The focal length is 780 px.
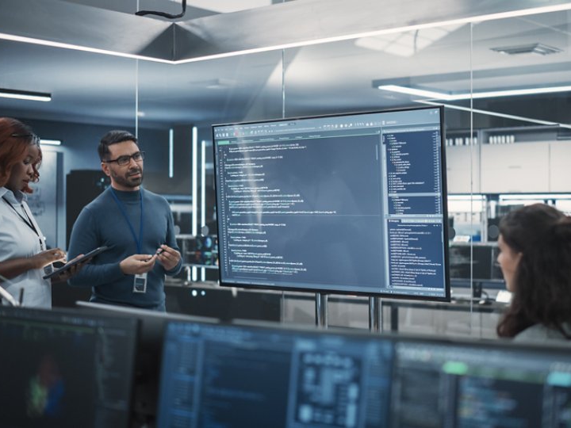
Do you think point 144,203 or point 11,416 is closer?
point 11,416

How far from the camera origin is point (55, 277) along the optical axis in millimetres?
3066

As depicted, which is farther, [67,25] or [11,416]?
[67,25]

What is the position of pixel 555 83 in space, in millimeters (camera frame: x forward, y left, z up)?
(3974, -1379, 666)

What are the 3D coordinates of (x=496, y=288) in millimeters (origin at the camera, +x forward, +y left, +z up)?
(3972, -1074, -378)

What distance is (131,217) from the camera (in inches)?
137

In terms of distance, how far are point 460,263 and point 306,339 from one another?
281 cm

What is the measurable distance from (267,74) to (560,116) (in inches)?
67.0

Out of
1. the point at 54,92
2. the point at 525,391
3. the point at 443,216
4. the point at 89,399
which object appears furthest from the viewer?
the point at 54,92

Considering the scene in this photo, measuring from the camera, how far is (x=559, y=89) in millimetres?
3973

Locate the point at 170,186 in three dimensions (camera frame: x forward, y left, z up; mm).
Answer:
(4998, 737, 175)

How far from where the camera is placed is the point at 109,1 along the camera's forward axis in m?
4.79

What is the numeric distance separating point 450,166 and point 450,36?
0.72m

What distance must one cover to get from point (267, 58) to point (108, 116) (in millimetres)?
1146

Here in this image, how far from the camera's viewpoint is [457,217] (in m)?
4.04

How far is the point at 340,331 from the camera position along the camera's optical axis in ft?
4.52

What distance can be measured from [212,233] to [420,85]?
1.58 m

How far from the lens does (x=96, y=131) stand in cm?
491

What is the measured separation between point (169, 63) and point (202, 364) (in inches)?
136

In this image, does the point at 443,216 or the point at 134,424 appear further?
the point at 443,216

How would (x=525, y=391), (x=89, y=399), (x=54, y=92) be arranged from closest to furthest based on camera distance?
(x=525, y=391) → (x=89, y=399) → (x=54, y=92)

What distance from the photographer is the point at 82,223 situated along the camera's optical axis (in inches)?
134

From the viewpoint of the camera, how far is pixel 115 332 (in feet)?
5.28
